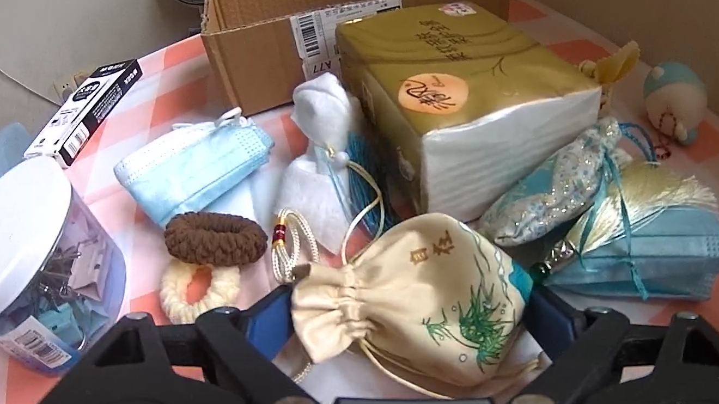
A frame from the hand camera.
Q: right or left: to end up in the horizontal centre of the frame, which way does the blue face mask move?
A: Right
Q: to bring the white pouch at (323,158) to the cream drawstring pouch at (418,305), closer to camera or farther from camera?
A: Closer
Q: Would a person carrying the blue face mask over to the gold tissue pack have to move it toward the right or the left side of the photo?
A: Right
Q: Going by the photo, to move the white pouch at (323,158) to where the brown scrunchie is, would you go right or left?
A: Left
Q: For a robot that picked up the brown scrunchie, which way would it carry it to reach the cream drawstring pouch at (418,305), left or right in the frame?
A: Right
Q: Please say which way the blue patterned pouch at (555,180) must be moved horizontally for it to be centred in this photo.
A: Left
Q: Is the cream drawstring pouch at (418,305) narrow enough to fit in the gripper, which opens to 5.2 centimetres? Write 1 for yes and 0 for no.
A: 0
